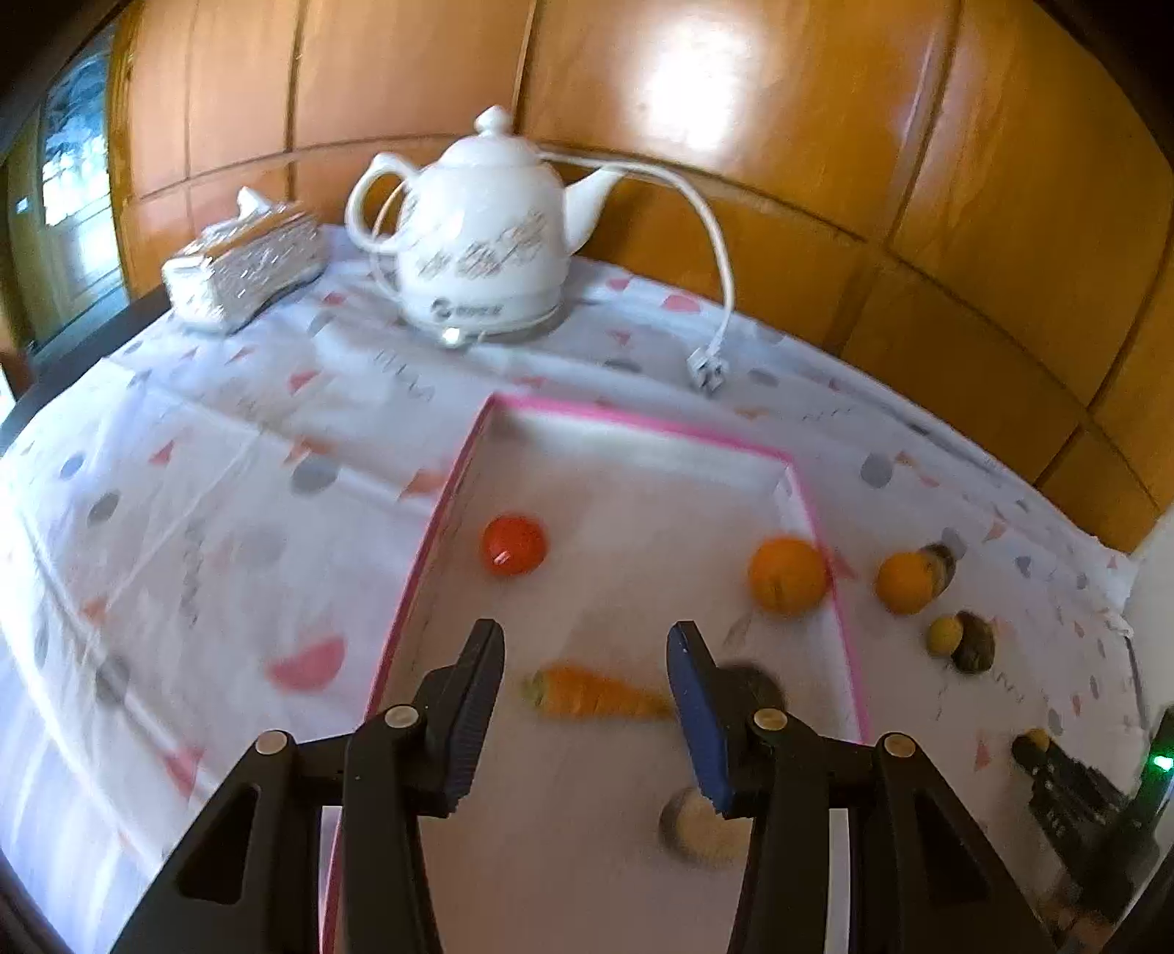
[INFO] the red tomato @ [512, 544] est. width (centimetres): 3
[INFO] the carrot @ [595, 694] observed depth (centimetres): 15
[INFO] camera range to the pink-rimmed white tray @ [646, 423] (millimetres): 256
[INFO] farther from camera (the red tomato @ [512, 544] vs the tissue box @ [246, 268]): tissue box
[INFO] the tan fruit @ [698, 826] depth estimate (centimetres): 12
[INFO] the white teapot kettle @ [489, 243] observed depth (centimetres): 28
